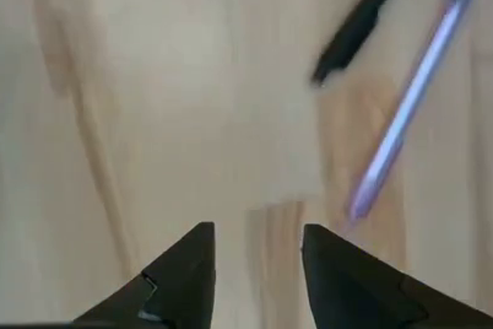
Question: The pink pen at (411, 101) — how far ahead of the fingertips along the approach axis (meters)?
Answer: 0.103 m

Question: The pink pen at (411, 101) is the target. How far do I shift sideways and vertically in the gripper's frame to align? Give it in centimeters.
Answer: 8.4 cm to the right, then 2.0 cm up

